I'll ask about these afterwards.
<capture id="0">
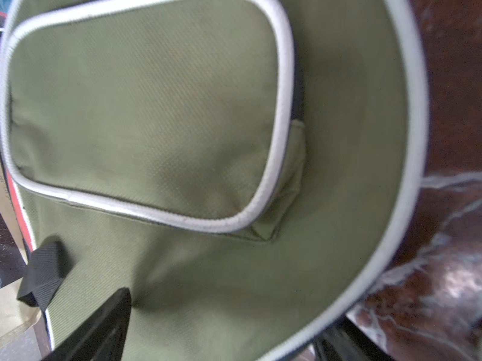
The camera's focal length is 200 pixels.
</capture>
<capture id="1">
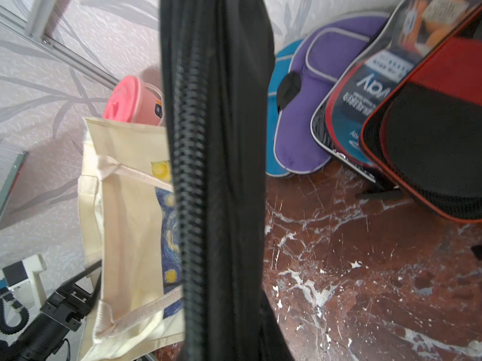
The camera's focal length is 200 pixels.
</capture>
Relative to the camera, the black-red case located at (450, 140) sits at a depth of 24.9 cm.
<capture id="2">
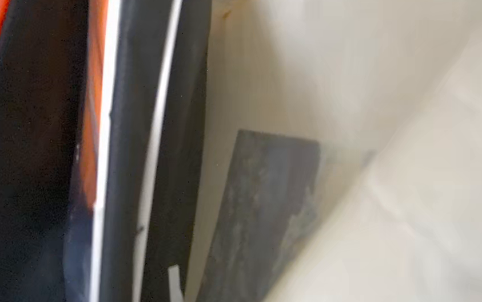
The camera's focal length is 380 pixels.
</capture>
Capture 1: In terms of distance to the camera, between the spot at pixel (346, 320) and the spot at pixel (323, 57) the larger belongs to the spot at pixel (323, 57).
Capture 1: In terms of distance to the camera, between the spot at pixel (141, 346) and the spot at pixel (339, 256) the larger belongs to the spot at pixel (339, 256).
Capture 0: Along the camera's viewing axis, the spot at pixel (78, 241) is 9.8 cm out.
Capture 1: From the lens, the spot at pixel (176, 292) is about 26.2 cm away.
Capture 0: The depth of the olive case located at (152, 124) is 7.5 cm.
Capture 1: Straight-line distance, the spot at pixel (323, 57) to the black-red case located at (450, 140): 22.3 cm.
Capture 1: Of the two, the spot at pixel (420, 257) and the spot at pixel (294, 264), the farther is the spot at pixel (294, 264).
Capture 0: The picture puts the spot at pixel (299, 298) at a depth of 7.8 cm.
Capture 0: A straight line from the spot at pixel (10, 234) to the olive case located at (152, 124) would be 31.4 cm long.
